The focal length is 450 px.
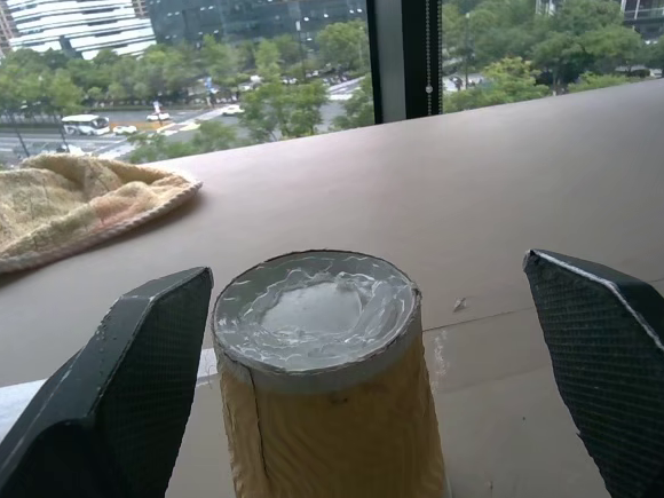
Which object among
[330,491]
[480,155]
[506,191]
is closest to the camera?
[330,491]

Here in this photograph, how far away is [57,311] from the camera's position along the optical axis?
267mm

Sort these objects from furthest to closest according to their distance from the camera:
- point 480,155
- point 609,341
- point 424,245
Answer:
point 480,155 > point 424,245 > point 609,341

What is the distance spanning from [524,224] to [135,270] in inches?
10.06

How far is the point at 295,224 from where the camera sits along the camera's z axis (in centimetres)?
33.5

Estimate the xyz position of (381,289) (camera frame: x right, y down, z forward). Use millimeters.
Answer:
(11, 9, 103)

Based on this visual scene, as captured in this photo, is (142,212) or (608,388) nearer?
(608,388)

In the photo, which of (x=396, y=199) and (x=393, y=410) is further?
(x=396, y=199)

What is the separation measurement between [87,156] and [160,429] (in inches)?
17.70

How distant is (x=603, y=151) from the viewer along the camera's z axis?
39.3 cm

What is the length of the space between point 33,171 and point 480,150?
0.419 metres

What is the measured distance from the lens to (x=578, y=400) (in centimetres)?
8.2

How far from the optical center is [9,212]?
1.223ft

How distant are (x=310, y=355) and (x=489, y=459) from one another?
0.091 metres

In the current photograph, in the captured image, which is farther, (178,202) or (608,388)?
(178,202)

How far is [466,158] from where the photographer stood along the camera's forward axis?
1.373 ft

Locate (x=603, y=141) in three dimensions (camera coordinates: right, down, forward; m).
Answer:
(0.250, -0.099, 0.418)

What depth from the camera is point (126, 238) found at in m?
0.354

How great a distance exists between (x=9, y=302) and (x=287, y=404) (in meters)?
0.282

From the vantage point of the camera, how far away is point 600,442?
0.075m

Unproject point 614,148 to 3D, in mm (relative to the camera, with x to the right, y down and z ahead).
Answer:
(246, -88, 396)

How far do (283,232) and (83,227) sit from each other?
0.161m

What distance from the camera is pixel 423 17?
907 mm
